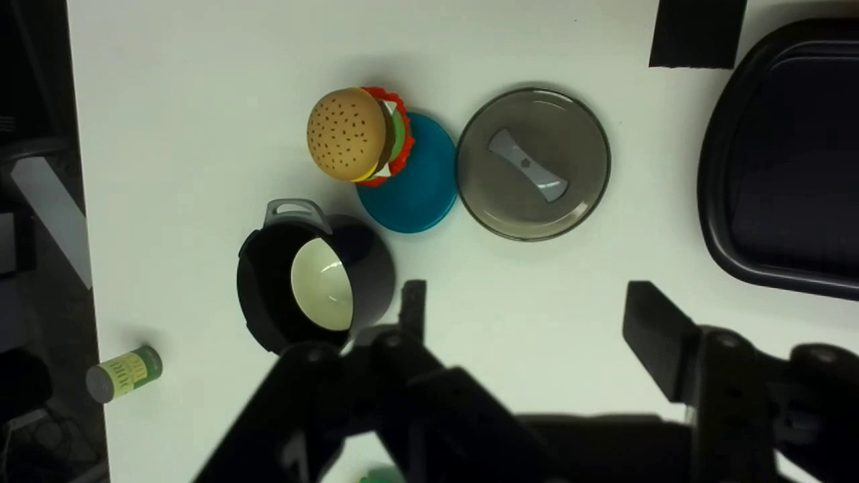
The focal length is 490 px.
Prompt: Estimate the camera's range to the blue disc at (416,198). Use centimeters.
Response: ~41.6 cm

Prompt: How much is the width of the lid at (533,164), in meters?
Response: ~0.115 m

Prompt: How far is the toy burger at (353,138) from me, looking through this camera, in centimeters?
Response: ~36.3 cm

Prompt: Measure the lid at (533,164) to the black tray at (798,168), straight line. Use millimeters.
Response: ~166 mm

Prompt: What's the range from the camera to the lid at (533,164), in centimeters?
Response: ~37.5 cm

